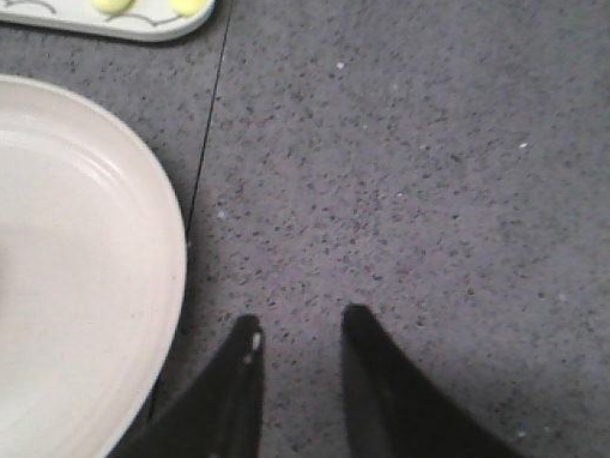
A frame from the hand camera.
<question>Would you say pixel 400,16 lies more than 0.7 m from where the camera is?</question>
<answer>no</answer>
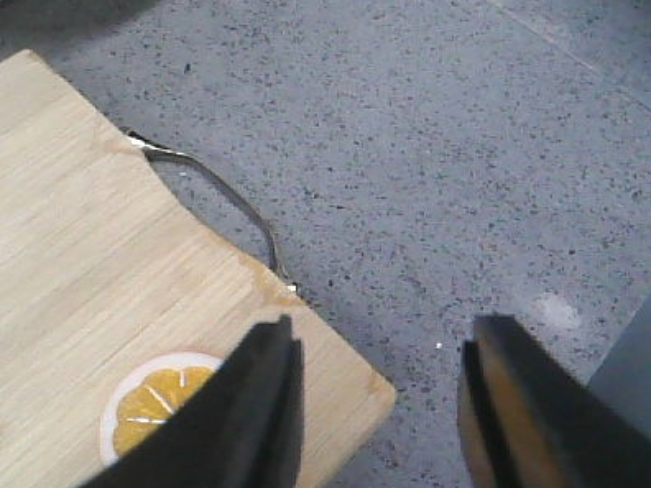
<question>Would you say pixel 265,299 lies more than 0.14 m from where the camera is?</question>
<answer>yes</answer>
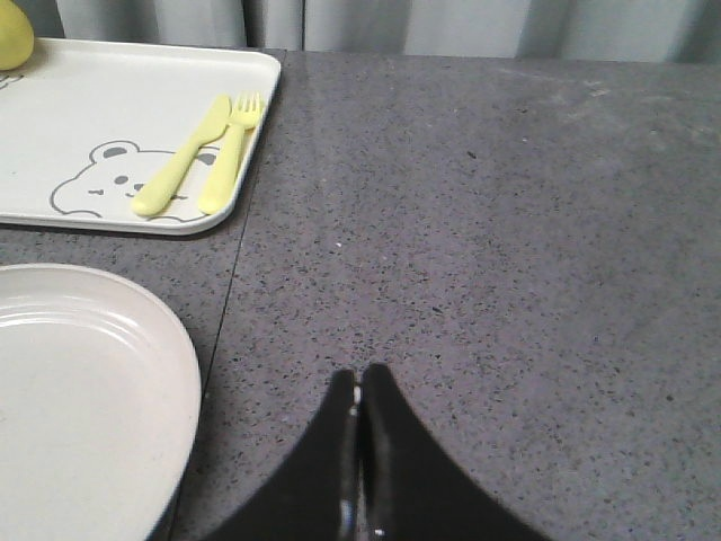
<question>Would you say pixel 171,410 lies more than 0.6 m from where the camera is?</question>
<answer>no</answer>
